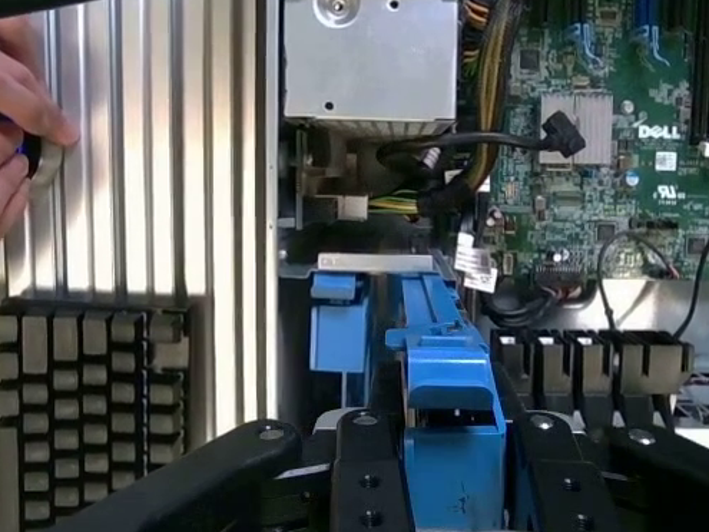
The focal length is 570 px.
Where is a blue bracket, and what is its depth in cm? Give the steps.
Location: (453, 459)
Opposite edges: (408, 408), (498, 394)
Size in pixels = √((498 − 408)² + (408 − 394)²) = 91 px
Physical size ≈ 1.9 cm
Depth = focal length × physical size ÷ size in pixels = 570 × 1.9 ÷ 91 = 11.9 cm
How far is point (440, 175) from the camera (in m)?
0.345
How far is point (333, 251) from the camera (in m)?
0.225
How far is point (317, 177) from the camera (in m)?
0.259
